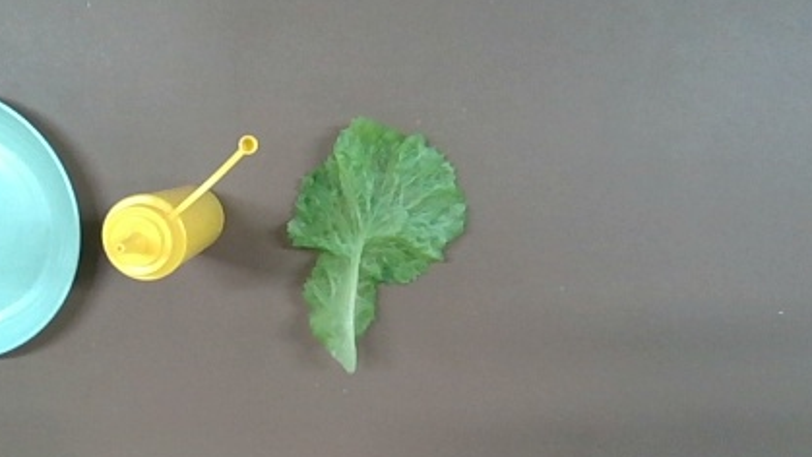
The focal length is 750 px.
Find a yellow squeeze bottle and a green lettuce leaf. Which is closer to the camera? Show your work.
Yellow squeeze bottle: at (152, 231), depth ≈ 40.0 cm
Green lettuce leaf: at (380, 208), depth ≈ 52.3 cm
Compare the depths: 40.0 < 52.3
Answer: yellow squeeze bottle
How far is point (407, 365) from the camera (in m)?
0.568
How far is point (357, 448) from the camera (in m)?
0.586
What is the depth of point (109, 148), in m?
0.541
